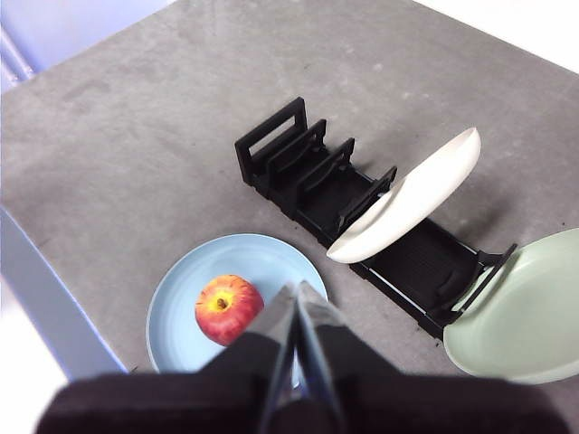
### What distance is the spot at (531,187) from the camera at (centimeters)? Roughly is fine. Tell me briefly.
About 55 centimeters from the camera.

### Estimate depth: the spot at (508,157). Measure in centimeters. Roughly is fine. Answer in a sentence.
I'd estimate 58 centimeters.

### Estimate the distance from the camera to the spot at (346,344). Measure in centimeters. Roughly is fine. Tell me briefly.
Maybe 9 centimeters.

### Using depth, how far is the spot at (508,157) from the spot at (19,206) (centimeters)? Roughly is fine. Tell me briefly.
69 centimeters or so.

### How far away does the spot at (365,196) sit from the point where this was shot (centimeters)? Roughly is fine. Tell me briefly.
Roughly 48 centimeters from the viewpoint.

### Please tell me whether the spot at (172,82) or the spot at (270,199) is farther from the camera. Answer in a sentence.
The spot at (172,82), it's more distant.

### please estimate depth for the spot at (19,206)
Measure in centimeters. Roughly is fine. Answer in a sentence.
The depth is 57 centimeters.

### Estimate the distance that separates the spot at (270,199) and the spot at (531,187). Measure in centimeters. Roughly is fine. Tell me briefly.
Estimated: 35 centimeters.

